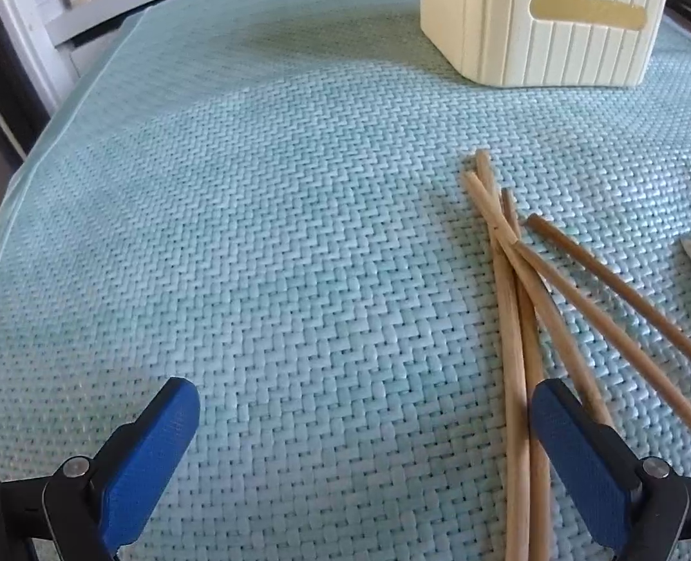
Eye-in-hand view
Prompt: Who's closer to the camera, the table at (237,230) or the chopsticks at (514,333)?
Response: chopsticks

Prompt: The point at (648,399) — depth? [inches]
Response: 4.2

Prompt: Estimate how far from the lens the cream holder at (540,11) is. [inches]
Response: 6.6

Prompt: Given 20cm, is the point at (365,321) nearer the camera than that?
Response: Yes.

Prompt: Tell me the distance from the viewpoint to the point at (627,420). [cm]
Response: 10.5

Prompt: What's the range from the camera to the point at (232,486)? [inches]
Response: 4.5

